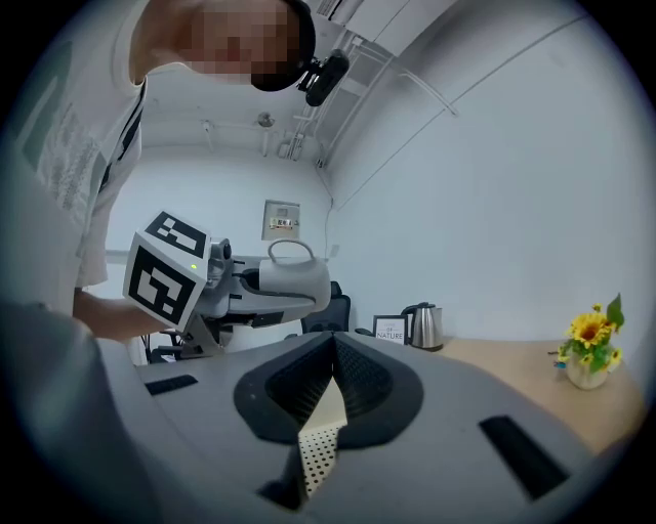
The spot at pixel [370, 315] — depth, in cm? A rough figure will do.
138 cm or so.
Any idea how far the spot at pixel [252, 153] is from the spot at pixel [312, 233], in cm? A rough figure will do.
Close to 154 cm.
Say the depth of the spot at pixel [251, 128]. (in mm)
Approximately 1506 mm.
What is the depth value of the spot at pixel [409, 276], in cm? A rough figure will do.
About 101 cm.
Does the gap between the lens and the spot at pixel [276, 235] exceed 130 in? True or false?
false
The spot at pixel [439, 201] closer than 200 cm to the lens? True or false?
true
